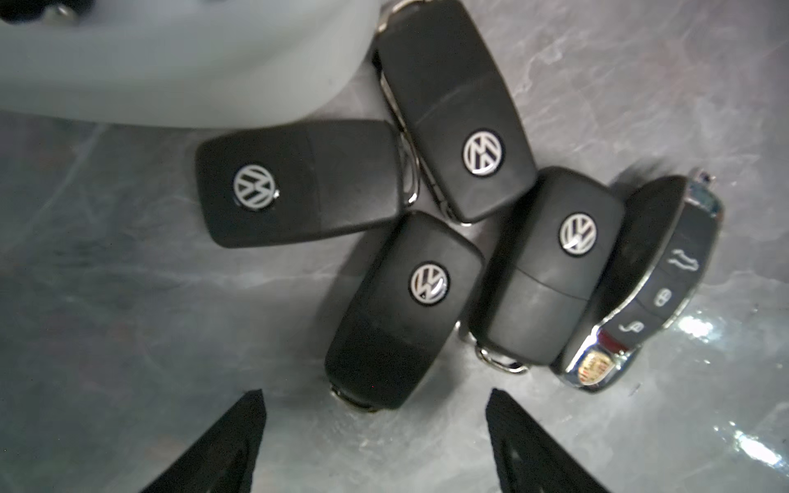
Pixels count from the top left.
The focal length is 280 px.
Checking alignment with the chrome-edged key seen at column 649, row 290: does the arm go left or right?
Right.
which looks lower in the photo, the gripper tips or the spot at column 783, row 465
The spot at column 783, row 465.
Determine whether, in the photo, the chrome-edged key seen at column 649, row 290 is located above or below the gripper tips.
Above.
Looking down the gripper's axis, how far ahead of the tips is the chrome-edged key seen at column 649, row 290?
1.2 cm.
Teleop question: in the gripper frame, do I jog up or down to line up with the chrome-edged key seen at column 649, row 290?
Up.
